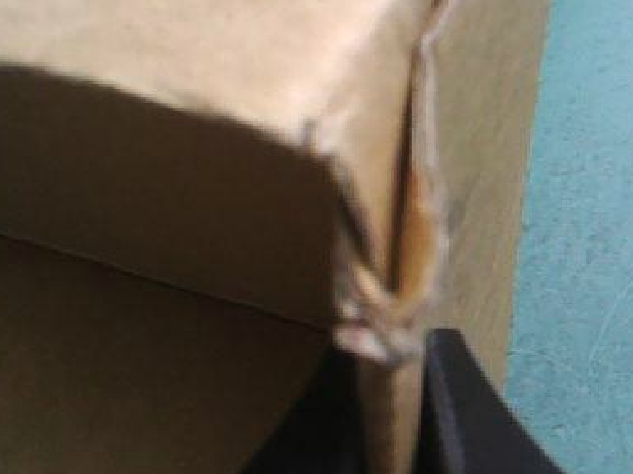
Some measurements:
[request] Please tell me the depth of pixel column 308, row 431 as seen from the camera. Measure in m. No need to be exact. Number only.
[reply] 0.09
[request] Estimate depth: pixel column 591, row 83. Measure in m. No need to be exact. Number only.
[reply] 0.34
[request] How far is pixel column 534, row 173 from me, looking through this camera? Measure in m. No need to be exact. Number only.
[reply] 0.31
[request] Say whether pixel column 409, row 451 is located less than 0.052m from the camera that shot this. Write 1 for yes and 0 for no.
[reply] 0
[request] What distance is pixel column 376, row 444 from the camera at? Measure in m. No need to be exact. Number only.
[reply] 0.09
